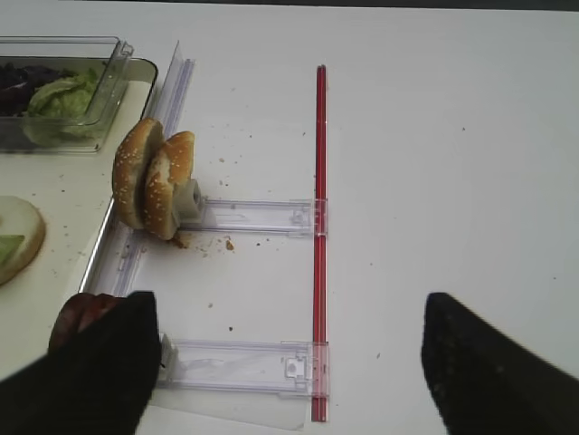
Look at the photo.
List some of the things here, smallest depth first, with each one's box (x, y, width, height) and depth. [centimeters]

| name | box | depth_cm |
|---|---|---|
| clear plastic rail | [157, 334, 172, 63] | 32.8 |
| red strip | [312, 65, 15, 357] | 35.6 |
| green lettuce | [0, 235, 24, 31] | 36.8 |
| clear plastic rail | [180, 199, 147, 38] | 41.0 |
| metal tray | [0, 59, 157, 319] | 42.4 |
| clear plastic container | [0, 37, 133, 115] | 47.4 |
| green lettuce | [24, 69, 78, 76] | 47.8 |
| clear plastic rail | [152, 43, 43, 94] | 49.7 |

